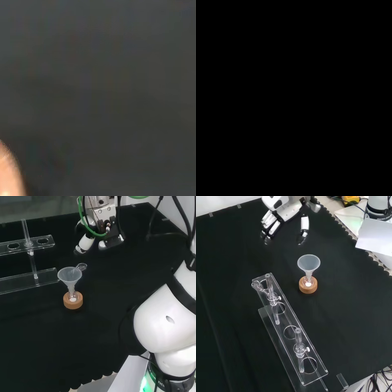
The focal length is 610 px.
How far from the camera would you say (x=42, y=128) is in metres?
0.335

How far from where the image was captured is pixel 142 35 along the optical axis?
0.364m

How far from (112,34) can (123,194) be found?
100 mm

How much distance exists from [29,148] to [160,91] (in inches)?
3.16

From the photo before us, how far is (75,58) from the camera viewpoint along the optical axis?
35.6cm

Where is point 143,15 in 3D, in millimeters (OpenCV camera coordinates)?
(28, -51, 371)

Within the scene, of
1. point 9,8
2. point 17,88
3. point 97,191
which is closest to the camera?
point 97,191

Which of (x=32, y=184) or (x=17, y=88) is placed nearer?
(x=32, y=184)

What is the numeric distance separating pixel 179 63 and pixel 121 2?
55mm

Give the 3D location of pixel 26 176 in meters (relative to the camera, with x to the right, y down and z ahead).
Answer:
(-0.037, 0.041, 0.322)

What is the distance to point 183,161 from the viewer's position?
0.327 meters

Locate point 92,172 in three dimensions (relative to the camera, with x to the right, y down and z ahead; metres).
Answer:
(-0.003, 0.039, 0.323)

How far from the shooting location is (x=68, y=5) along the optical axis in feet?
1.226

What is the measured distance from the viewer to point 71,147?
33.0 centimetres

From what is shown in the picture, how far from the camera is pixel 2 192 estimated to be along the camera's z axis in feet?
0.946

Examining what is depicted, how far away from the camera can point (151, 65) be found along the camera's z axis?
354mm

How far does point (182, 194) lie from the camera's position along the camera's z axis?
31.8 centimetres

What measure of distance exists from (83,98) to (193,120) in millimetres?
63

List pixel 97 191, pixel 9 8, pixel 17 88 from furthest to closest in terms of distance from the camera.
pixel 9 8 → pixel 17 88 → pixel 97 191

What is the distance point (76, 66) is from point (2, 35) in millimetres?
48

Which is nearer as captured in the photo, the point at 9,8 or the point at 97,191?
the point at 97,191
